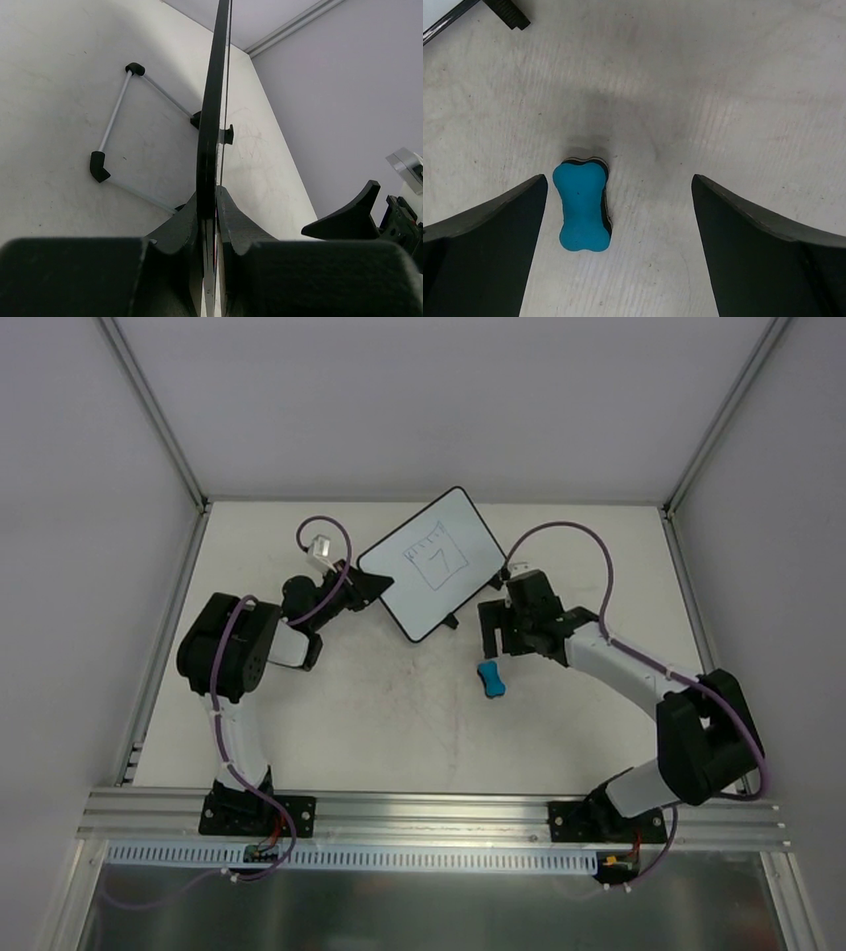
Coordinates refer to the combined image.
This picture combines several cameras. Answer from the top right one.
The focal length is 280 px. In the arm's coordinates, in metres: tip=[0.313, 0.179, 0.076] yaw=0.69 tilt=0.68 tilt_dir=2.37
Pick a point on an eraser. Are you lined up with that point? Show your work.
Eraser: at (582, 207)
Spot straight below the gripper: (626, 153)
Gap right in the picture ≈ -0.032 m
Gap up in the picture ≈ -0.036 m
Picture right, in the arm's axes = (cos(yaw), sin(yaw)) = (cos(0.69), sin(0.69)) = (0.771, 0.637)
Picture up, in the arm's axes = (-sin(yaw), cos(yaw)) = (-0.637, 0.771)
Move = gap right × picture right + gap up × picture up = -0.032 × (0.771, 0.637) + (-0.036) × (-0.637, 0.771) = (-0.002, -0.048) m
Target = tip + move = (0.313, 0.179) + (-0.002, -0.048) = (0.311, 0.131) m
Distance to move = √((-0.002)² + (-0.048)²) = 0.048 m
Lined up (within 0.02 m)? 0.048 ≥ 0.02, so no
